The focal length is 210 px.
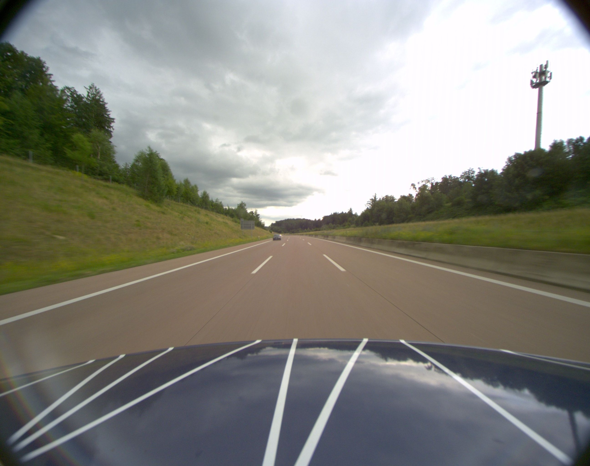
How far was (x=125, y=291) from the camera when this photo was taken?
6.52 metres

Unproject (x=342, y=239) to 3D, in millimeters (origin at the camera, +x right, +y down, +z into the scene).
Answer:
(6661, 628, 29511)

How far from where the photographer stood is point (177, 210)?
41.8 meters

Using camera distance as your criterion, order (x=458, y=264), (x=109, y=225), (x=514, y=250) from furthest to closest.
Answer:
1. (x=109, y=225)
2. (x=458, y=264)
3. (x=514, y=250)

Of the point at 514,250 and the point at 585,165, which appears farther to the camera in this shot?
the point at 585,165

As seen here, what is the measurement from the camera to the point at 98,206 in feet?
71.9

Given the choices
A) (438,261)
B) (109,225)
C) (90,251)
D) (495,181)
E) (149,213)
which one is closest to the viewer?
(438,261)

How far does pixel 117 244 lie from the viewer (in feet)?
53.3

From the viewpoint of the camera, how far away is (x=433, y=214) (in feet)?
226

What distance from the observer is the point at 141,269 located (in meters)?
11.0

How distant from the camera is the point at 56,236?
44.3 ft

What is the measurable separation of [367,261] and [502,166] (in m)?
67.3

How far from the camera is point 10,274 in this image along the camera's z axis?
876 centimetres

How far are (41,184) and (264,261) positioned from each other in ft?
77.4

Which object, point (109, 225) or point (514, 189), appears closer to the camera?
point (109, 225)

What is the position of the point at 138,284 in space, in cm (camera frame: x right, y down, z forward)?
(-565, 174, 742)

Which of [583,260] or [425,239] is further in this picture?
[425,239]

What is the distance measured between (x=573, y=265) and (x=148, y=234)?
2784 centimetres

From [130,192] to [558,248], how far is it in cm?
4625

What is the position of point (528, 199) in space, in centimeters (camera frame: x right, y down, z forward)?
(4670, -725, 4171)

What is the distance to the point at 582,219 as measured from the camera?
24.4m

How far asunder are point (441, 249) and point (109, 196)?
119 ft

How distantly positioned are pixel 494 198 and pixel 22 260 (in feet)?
218
